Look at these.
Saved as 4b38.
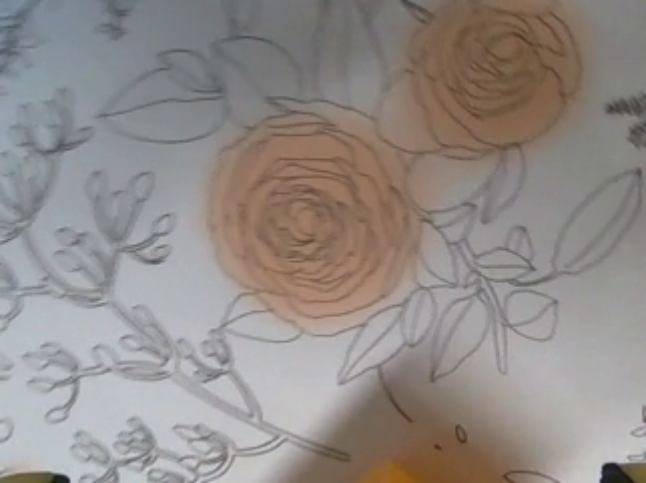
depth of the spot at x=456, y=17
125 millimetres
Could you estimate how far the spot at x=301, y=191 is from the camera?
140 millimetres
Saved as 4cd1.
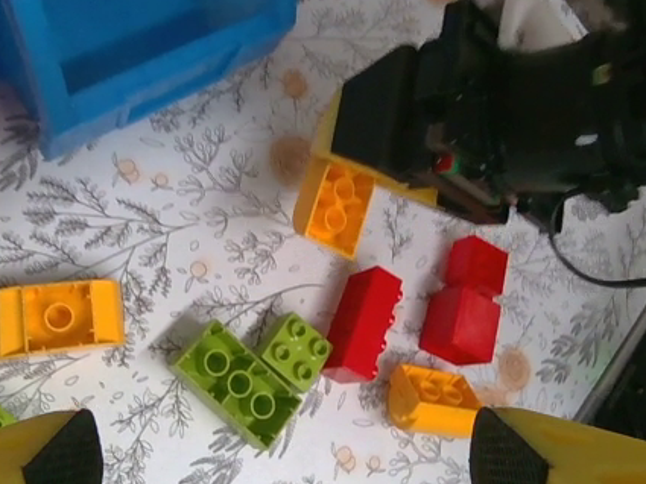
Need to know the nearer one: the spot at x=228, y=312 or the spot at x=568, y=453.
The spot at x=568, y=453
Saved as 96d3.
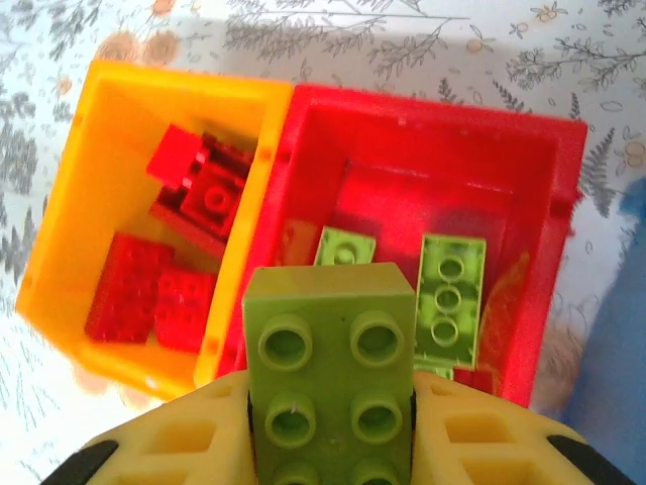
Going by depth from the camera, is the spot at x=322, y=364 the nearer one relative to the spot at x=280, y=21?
Yes
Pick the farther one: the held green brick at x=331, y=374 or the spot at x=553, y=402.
The spot at x=553, y=402
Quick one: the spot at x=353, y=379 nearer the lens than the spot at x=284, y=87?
Yes
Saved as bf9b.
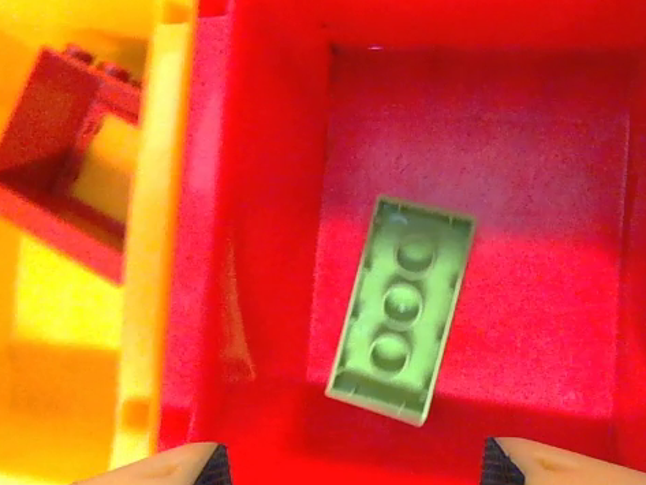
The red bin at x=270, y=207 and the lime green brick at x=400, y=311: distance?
54 millimetres
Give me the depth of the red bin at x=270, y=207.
142 millimetres
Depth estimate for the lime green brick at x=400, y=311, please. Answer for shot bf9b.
165 millimetres
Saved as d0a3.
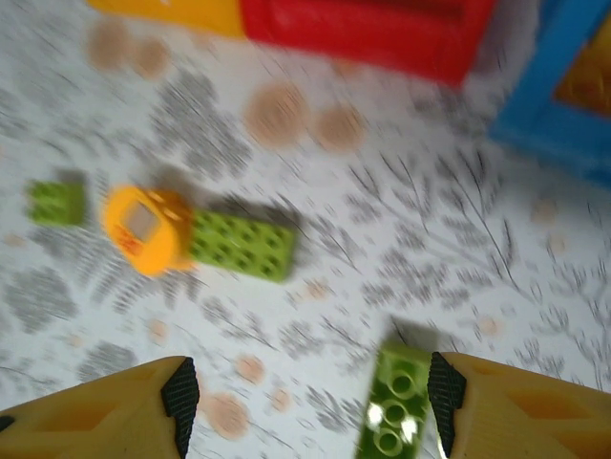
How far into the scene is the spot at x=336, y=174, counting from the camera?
223 millimetres
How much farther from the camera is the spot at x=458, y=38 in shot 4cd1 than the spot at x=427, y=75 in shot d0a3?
37 millimetres
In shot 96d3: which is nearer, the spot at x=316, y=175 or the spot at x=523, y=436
The spot at x=523, y=436
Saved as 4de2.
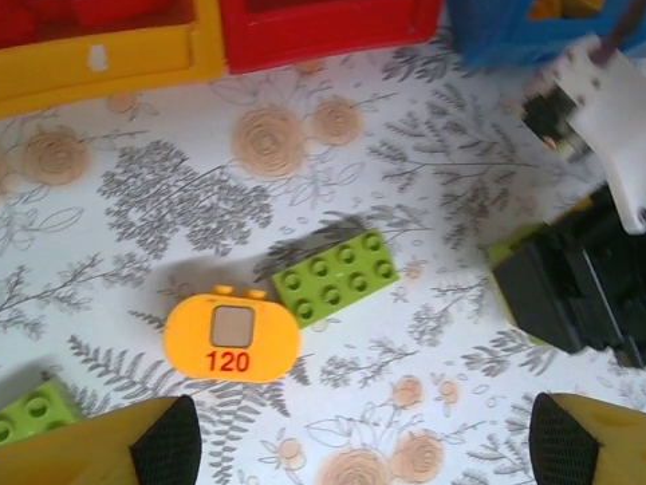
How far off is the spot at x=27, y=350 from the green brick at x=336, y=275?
151 millimetres
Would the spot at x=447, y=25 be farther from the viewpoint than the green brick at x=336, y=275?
Yes
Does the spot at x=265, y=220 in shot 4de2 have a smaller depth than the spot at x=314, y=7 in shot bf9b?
No
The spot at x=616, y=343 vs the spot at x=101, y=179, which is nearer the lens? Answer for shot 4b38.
The spot at x=616, y=343
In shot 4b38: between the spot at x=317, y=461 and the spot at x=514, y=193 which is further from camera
The spot at x=317, y=461
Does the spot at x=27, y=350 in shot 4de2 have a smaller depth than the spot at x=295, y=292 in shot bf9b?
No
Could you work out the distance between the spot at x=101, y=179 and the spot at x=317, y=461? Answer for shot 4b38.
69 millimetres
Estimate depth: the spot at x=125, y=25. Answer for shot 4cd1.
337 millimetres
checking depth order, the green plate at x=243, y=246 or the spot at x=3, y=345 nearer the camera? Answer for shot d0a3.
The green plate at x=243, y=246
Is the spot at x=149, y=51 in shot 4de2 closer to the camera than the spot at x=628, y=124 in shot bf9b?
No
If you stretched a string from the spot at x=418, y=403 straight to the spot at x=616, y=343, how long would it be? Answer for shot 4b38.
36 millimetres
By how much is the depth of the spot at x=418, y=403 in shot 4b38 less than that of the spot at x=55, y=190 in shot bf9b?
62 millimetres
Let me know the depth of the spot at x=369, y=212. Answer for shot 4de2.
303 millimetres
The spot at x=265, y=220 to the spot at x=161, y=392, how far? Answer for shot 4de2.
102 millimetres
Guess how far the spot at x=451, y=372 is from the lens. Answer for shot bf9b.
169 millimetres
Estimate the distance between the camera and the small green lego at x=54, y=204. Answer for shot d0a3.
262 millimetres
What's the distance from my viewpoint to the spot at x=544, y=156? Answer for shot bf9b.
168 millimetres
